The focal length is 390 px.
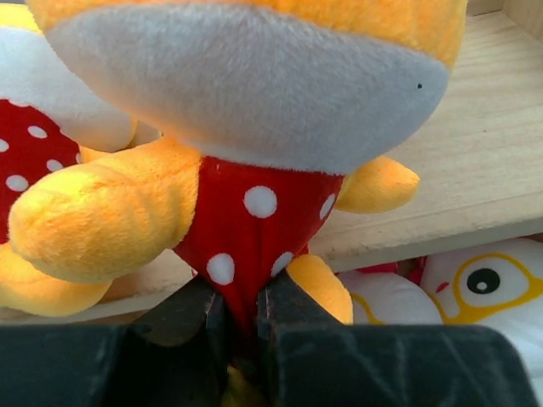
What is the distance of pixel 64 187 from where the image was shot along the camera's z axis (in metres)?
0.069

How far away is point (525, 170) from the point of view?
7.72 inches

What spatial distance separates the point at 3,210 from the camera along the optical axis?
0.152 meters

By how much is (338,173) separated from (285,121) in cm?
2.4

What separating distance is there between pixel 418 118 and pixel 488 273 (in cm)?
24.2

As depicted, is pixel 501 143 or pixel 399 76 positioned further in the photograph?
pixel 501 143

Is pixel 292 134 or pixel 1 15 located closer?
pixel 292 134

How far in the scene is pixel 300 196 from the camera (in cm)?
9.0

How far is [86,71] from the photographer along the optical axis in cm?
7.1

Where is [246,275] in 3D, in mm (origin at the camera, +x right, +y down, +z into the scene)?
(-6, 17, 94)

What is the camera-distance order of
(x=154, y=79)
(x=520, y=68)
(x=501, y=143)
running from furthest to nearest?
(x=520, y=68), (x=501, y=143), (x=154, y=79)

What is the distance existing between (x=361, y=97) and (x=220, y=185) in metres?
0.034

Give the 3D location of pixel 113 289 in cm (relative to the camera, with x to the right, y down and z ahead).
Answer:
(-7.5, 4.1, 18.2)

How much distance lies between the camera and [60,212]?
0.220ft

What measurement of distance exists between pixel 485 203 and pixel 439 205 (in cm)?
2.1

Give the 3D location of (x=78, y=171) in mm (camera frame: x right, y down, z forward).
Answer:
(-37, -6, 73)

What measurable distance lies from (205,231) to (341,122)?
0.126 feet

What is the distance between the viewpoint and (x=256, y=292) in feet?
0.316

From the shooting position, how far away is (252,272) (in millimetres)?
94

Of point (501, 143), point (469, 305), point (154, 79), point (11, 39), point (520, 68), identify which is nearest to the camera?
point (154, 79)

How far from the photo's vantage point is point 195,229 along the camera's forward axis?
0.090 meters

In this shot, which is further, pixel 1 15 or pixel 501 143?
pixel 501 143

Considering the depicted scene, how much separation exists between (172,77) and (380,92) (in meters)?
0.038
